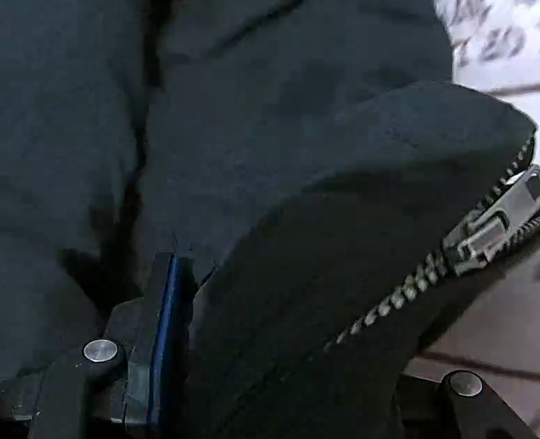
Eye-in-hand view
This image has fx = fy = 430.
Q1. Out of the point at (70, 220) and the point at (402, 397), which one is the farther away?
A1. The point at (70, 220).

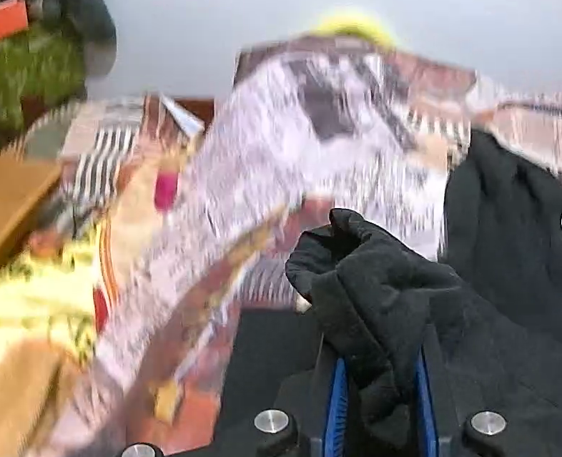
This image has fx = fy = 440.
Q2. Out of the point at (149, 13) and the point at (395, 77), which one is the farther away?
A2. The point at (149, 13).

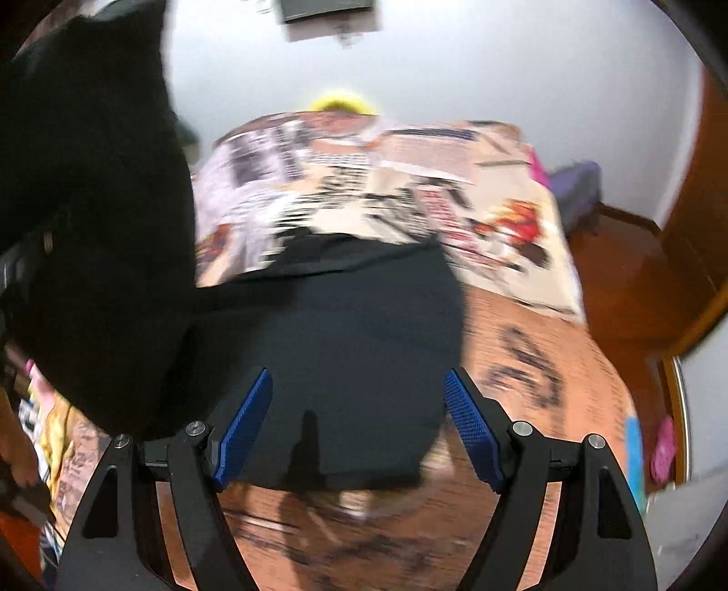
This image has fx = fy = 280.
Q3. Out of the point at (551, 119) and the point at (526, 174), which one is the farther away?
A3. The point at (551, 119).

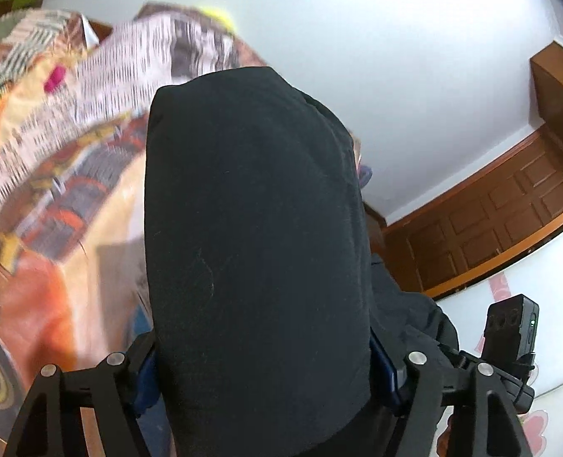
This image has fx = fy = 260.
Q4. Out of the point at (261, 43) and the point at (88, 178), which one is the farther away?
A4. The point at (261, 43).

